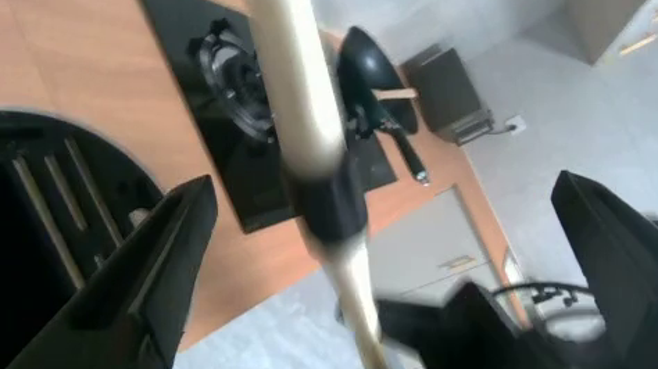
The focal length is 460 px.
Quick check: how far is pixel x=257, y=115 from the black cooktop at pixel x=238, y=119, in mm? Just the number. 53
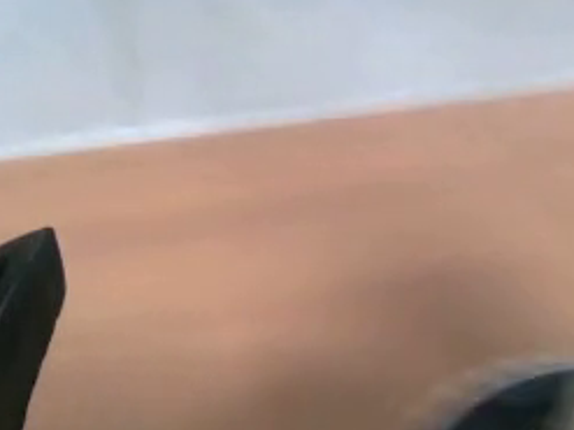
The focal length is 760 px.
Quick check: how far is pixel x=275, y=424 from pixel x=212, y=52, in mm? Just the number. 318
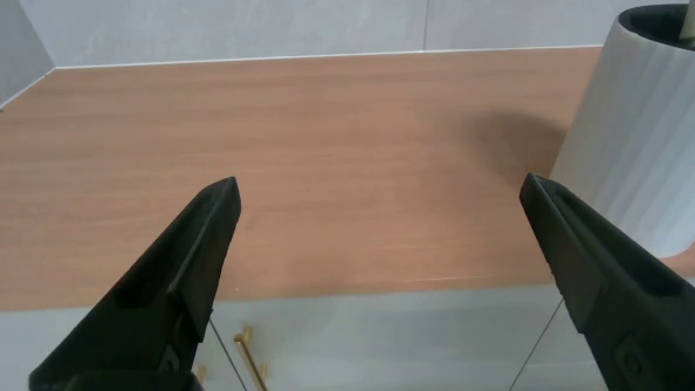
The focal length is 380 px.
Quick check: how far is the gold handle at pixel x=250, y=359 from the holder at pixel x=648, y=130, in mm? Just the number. 452
